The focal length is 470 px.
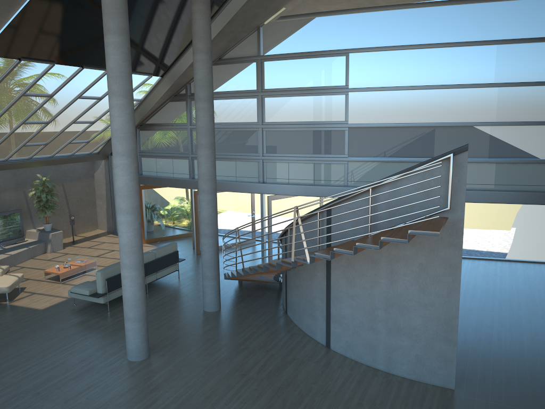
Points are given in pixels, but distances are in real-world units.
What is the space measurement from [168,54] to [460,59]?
7.08 m

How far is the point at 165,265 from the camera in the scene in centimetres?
1175

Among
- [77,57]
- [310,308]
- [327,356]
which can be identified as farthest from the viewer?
[77,57]

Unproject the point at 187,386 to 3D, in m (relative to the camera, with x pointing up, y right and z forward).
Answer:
(-2.79, -1.30, 7.22)

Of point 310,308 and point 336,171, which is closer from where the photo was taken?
point 310,308

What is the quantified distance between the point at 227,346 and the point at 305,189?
5445mm

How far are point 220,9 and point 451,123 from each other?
609 cm

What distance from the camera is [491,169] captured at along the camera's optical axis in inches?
450

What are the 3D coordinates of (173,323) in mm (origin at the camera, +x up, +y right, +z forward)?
(-2398, -2001, 9516)

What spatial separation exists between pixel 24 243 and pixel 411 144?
11920 mm

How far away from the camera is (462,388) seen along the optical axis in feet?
23.2

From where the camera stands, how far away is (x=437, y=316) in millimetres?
6968

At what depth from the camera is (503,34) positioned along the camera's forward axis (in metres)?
10.9

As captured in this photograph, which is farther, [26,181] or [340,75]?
[26,181]

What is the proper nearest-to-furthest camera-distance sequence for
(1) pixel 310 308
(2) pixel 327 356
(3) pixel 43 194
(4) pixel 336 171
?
(2) pixel 327 356 → (1) pixel 310 308 → (4) pixel 336 171 → (3) pixel 43 194

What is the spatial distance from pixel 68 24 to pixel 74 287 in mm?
5306

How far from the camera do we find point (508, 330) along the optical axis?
29.4ft

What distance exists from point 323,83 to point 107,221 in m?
10.0

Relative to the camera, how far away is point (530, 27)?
10.7 meters

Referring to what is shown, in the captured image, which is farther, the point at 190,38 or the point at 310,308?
the point at 190,38

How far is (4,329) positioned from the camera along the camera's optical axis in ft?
30.6

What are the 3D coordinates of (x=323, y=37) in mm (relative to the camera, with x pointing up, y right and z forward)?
(4318, 1311, 12175)

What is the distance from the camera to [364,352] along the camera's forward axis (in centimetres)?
777
